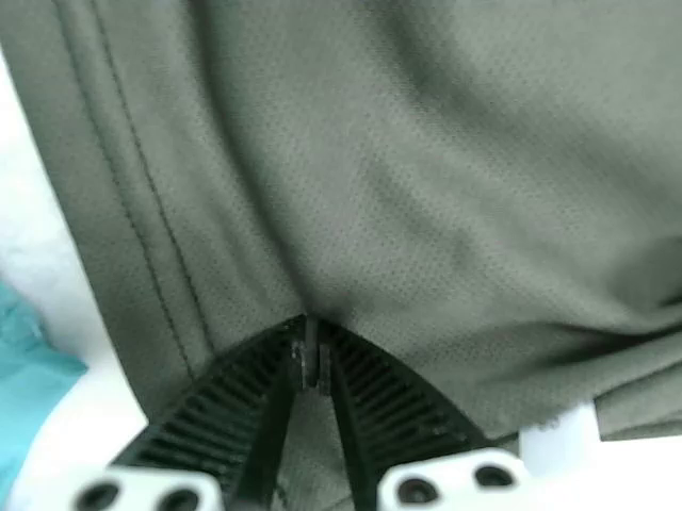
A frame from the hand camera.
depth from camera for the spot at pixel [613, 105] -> 0.109 m
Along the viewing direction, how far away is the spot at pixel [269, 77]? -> 0.108 m
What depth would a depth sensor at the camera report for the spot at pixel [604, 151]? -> 0.114 m
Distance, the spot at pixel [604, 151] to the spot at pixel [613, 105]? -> 0.010 m
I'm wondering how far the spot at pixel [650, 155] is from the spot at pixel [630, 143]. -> 0.006 m
